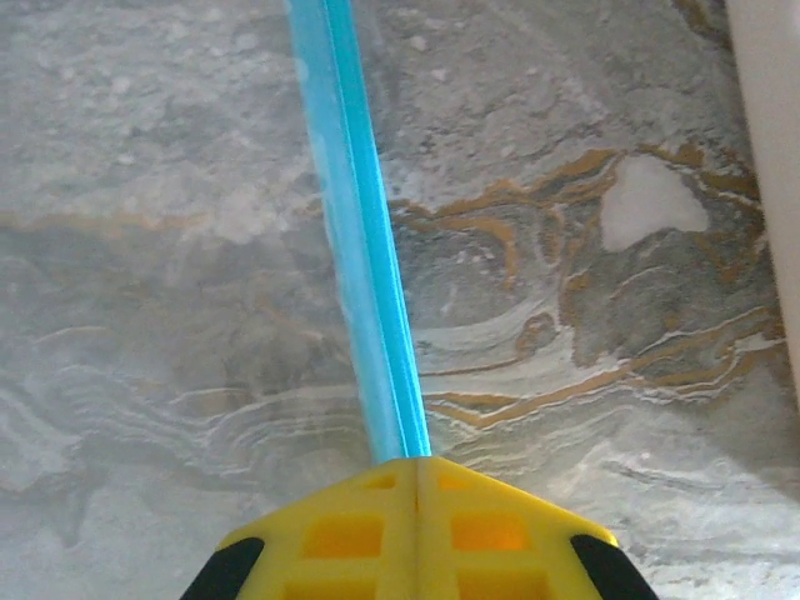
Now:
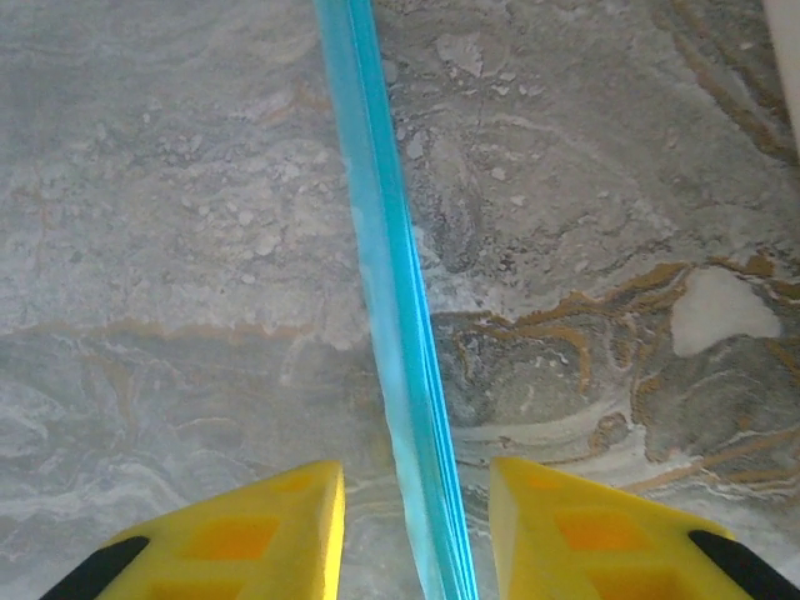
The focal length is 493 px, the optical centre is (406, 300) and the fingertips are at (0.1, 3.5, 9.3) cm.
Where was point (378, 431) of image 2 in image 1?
[283, 339]
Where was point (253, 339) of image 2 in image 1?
[132, 231]
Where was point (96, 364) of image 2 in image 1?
out of view
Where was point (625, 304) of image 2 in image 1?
[554, 194]
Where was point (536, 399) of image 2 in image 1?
[459, 299]
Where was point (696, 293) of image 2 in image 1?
[627, 183]
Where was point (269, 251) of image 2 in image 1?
[151, 126]
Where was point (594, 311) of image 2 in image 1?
[521, 201]
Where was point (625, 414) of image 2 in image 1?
[553, 314]
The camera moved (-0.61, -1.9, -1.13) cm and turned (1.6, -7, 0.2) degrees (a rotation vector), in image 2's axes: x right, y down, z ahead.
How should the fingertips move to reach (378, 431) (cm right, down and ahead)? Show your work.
Same point in image 1: (283, 339)
Lens distortion: small
With the camera's turn undone = (283, 339) rotated by (-1.6, 7, -0.2) degrees = (345, 352)
Shift in y = 352 - 431 = -79 px
Pixels from centre = 352 - 300 = 52 px
Depth = (focal length * move down - pixels from centre * move ahead) / shift = (493 * (-1.9) - 52 * (-1.13)) / (-79) = (-936.7 - (-58.76)) / (-79) = -877.94 / (-79) = 11.1 cm
Right of the camera = (x - centre x) * depth / focal length = (378 - 406) * 11.1 / 493 = -0.6 cm
Down from the camera = (y - centre y) * depth / focal length = (431 - 300) * 11.1 / 493 = 2.9 cm
Offset = (right, down, depth) - fingertips = (-0.6, 2.9, 11.1) - (0.1, 3.5, 9.3) = (-0.7, -0.6, 1.8) cm
Would the fingertips close on that exact spot? no
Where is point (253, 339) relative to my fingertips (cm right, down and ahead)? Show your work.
Same point in image 1: (132, 231)
Lens distortion: small
With the camera's turn undone = (132, 231) rotated by (-1.6, 7, -0.2) degrees = (207, 249)
Shift in y = 249 - 339 = -90 px
Pixels from centre = 249 - 300 = -51 px
Depth = (focal length * move down - pixels from centre * move ahead) / shift = (493 * (-1.9) - (-51) * (-1.13)) / (-90) = (-936.7 - 57.63) / (-90) = -994.33 / (-90) = 11.0 cm
Right of the camera = (x - centre x) * depth / focal length = (253 - 406) * 11.0 / 493 = -3.4 cm
Down from the camera = (y - centre y) * depth / focal length = (339 - 300) * 11.0 / 493 = 0.9 cm
Offset = (right, down, depth) - fingertips = (-3.4, 0.9, 11.0) - (0.1, 3.5, 9.3) = (-3.5, -2.6, 1.7) cm
Would the fingertips close on that exact spot? no
